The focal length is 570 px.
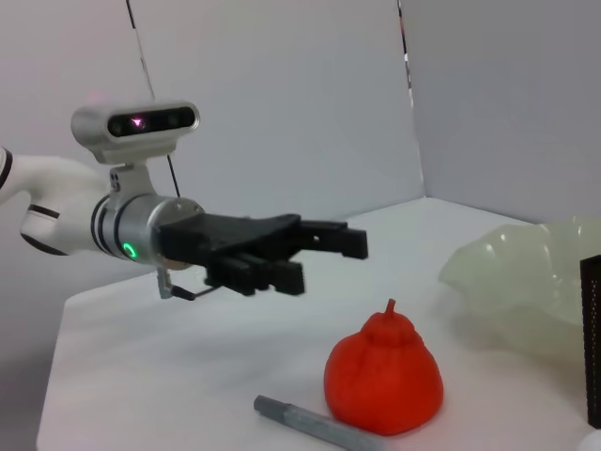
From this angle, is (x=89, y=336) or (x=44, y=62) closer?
(x=89, y=336)

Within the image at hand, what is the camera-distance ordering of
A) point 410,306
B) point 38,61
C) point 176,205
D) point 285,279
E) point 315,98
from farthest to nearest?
point 315,98
point 38,61
point 410,306
point 176,205
point 285,279

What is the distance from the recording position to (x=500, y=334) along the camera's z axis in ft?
1.588

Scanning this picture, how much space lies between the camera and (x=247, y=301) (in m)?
0.664

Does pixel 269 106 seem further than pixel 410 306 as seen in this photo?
Yes

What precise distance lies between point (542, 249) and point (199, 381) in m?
0.344

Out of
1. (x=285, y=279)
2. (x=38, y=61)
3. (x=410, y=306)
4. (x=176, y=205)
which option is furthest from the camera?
(x=38, y=61)

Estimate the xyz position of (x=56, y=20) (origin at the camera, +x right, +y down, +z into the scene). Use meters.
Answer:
(-0.324, -0.267, 0.743)

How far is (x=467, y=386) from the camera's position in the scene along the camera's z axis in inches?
16.52

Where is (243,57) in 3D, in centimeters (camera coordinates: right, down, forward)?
(-9.1, -24.4, 82.4)

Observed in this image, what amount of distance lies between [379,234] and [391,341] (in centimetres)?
43.6

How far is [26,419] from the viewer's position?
85.4 cm

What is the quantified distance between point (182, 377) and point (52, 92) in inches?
18.11

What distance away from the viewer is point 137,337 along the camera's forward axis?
2.027 feet

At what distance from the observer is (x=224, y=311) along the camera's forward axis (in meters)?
0.644

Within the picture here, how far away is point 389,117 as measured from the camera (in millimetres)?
918

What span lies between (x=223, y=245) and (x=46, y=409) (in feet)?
0.872

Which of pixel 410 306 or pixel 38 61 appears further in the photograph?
pixel 38 61

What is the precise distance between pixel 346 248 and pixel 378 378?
0.093 meters

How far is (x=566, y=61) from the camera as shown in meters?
0.609

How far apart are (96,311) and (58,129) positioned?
25.4 cm

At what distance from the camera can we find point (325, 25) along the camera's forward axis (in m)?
0.848

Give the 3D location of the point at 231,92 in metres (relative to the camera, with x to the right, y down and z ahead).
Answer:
(-0.110, -0.196, 0.832)
